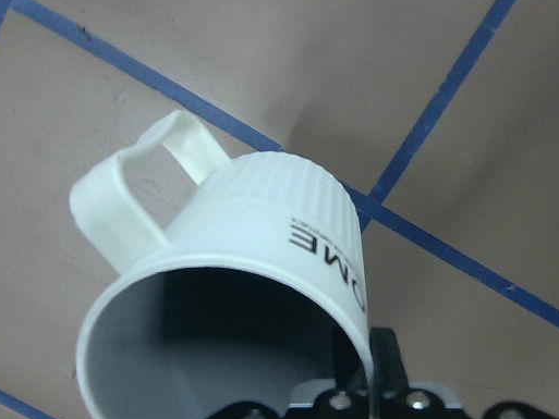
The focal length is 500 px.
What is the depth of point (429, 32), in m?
0.27
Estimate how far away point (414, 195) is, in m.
0.29
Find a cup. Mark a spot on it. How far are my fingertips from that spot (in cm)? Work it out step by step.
Where the fingertips would meet: pixel (362, 361), depth ≈ 16.0 cm
Cup: pixel (227, 304), depth ≈ 21.1 cm
Forward = object depth - fingertip depth = 21.1 - 16.0 = 5.1 cm
Right of the fingertips ≈ -5.3 cm
Down from the fingertips ≈ -0.5 cm
Total distance = sqrt(forward^2 + right^2 + down^2) = sqrt(5.1^2 + (-5.3)^2 + (-0.5)^2) = 7.4 cm
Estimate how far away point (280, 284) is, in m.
0.23
